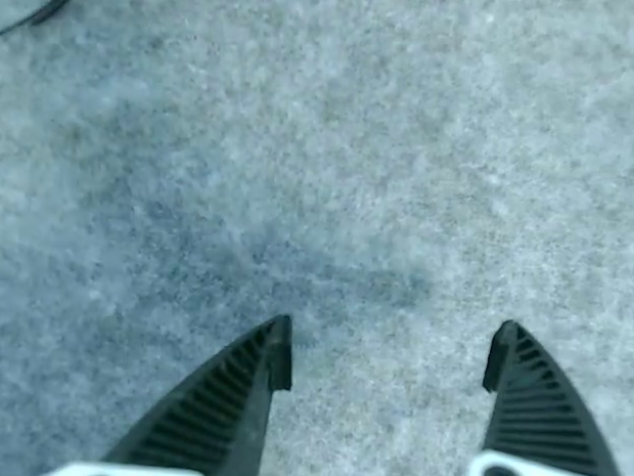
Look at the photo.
**Question:** How much distance separates the camera from the spot at (x=116, y=208)? Tell me briefly.
**Answer:** Close to 15.5 cm.

**Question:** How much distance separates the camera from the spot at (x=13, y=24)? Tell me briefly.
**Answer:** Close to 16.3 cm.

**Question:** How much distance separates the camera from the spot at (x=252, y=72)? Tell me briefly.
**Answer:** Close to 16.7 cm.

**Question:** How much distance separates the camera from the spot at (x=578, y=19)? Tell me briefly.
**Answer:** Close to 18.2 cm.

